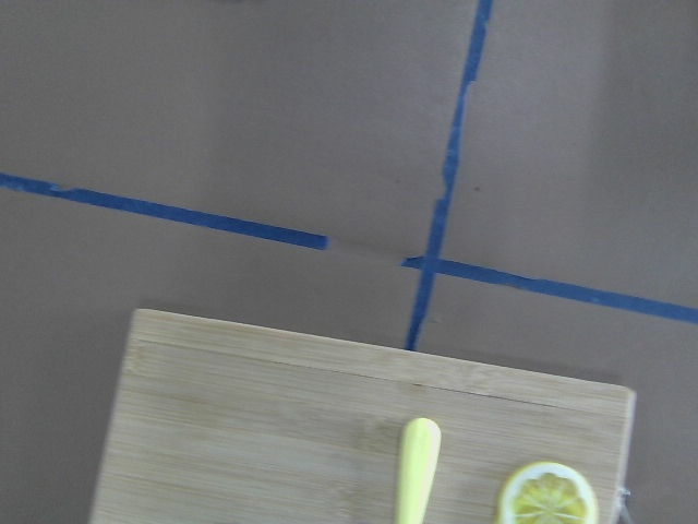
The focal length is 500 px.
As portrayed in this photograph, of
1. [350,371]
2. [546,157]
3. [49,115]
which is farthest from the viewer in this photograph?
[49,115]

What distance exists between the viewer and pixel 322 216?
0.35 metres

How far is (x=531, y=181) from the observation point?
344mm

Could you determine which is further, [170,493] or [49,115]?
[49,115]

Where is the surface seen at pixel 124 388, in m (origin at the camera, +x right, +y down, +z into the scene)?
(-0.150, 0.085, 0.336)

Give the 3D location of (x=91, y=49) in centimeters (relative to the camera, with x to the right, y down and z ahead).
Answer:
(-19.1, -15.5, 37.0)

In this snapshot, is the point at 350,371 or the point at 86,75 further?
the point at 86,75

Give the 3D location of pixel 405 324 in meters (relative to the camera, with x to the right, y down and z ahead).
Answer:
(0.038, 0.044, 0.340)

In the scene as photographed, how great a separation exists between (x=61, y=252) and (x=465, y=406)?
0.30 meters

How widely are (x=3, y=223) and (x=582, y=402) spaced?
415mm

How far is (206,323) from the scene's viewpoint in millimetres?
334

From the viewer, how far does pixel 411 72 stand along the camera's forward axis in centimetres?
35.5

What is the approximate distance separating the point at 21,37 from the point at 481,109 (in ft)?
1.13

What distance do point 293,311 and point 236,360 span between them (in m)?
0.05

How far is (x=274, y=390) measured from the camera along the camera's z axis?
32.6cm

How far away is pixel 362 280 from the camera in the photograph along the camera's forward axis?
1.131 feet

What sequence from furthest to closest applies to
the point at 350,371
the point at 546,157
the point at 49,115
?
the point at 49,115 → the point at 546,157 → the point at 350,371

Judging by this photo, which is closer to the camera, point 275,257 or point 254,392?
point 254,392

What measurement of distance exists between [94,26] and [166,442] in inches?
11.95

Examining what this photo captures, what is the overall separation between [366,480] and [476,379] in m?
0.09

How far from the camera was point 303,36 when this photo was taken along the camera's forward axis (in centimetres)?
36.2

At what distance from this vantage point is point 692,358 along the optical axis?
326 millimetres

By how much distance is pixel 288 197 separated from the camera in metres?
0.35
